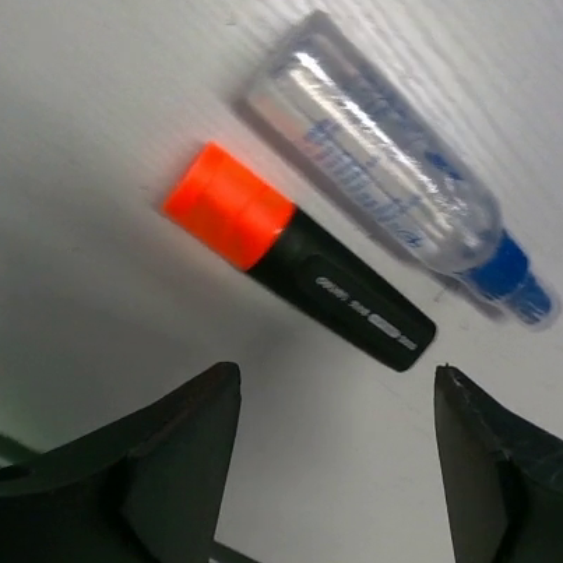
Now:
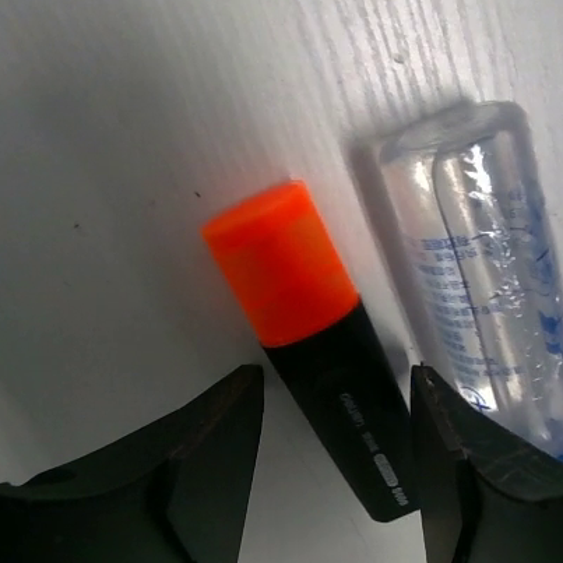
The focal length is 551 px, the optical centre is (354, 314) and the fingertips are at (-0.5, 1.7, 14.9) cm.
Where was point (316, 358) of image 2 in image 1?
[285, 261]
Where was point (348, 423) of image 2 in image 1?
[334, 299]
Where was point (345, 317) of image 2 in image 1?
[291, 222]
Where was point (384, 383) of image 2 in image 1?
[347, 258]
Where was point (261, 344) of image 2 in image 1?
[239, 270]
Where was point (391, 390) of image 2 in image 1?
[355, 262]
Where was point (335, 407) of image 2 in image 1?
[317, 290]
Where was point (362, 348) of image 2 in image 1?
[318, 240]
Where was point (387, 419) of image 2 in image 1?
[366, 285]
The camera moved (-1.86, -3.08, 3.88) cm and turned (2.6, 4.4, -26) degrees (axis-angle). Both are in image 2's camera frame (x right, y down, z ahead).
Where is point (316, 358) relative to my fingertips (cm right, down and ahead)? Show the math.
In image 1: (285, 261)
Lens distortion: small
Without the rotation = (285, 261) rotated by (-2.6, -4.4, 26) degrees = (268, 250)
Parallax in y = 250 − 358 = -108 px
Pixels from centre = 250 − 314 = -64 px
Depth = (focal length × move down − pixels from centre × move ahead) ÷ parallax = (551 × (-3.08) − (-64) × 3.88) ÷ (-108) = (-1697.08 − (-248.32)) ÷ (-108) = -1448.76 ÷ (-108) = 13.4 cm
Right of the camera = (x − centre x) × depth ÷ focal length = (316 − 354) × 13.4 ÷ 551 = -0.9 cm
Down from the camera = (y − centre y) × depth ÷ focal length = (358 − 314) × 13.4 ÷ 551 = 1.1 cm
Offset = (right, down, depth) − fingertips = (-0.9, 1.1, 13.4) − (-0.5, 1.7, 14.9) = (-0.4, -0.6, -1.5) cm
Between the fingers? maybe
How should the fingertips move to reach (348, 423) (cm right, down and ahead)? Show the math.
In image 1: (334, 299)
Lens distortion: small
Without the rotation = (334, 299) rotated by (-2.6, -4.4, 26) degrees = (296, 306)
Parallax in y = 306 − 423 = -117 px
Pixels from centre = 306 − 314 = -8 px
Depth = (focal length × move down − pixels from centre × move ahead) ÷ parallax = (551 × (-3.08) − (-8) × 3.88) ÷ (-117) = (-1697.08 − (-31.04)) ÷ (-117) = -1666.04 ÷ (-117) = 14.2 cm
Right of the camera = (x − centre x) × depth ÷ focal length = (348 − 354) × 14.2 ÷ 551 = -0.2 cm
Down from the camera = (y − centre y) × depth ÷ focal length = (423 − 314) × 14.2 ÷ 551 = 2.8 cm
Offset = (right, down, depth) − fingertips = (-0.2, 2.8, 14.2) − (-0.5, 1.7, 14.9) = (0.3, 1.1, -0.7) cm
Between the fingers? yes
